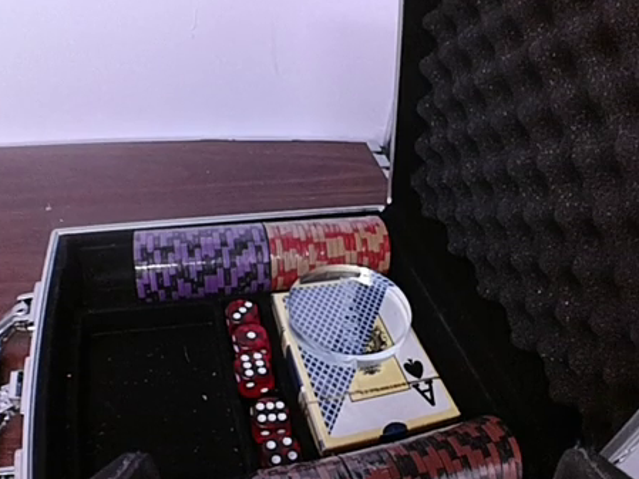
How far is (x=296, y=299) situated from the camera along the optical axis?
24.2 cm

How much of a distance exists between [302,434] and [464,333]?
9.0cm

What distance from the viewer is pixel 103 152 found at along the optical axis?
379mm

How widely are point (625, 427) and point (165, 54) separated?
16.35 inches

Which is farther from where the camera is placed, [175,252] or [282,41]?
[282,41]

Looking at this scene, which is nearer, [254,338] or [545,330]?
[545,330]

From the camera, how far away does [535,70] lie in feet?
0.527

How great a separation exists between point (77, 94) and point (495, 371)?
15.83 inches

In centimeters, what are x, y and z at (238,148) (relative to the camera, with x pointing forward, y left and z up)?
(41.0, 7.1, 7.8)

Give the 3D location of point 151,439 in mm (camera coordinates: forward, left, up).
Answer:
(187, 73, -86)

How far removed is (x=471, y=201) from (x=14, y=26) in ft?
1.290

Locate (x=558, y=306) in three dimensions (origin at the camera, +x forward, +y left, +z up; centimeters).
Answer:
(17.3, -9.4, -2.7)

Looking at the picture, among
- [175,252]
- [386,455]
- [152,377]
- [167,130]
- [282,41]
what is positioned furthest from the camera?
[167,130]

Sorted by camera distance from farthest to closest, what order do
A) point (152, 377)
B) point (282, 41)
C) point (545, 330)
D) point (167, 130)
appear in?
point (167, 130) → point (282, 41) → point (152, 377) → point (545, 330)

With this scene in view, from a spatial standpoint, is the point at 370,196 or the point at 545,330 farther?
the point at 370,196

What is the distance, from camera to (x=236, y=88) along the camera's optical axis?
42.4 cm

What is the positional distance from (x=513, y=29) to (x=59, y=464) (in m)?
0.248

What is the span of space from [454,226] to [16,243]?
276mm

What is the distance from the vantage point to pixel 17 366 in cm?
20.9

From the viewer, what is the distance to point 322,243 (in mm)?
259

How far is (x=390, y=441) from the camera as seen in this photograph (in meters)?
0.190

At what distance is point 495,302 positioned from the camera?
226 millimetres

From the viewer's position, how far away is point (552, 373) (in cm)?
18.3
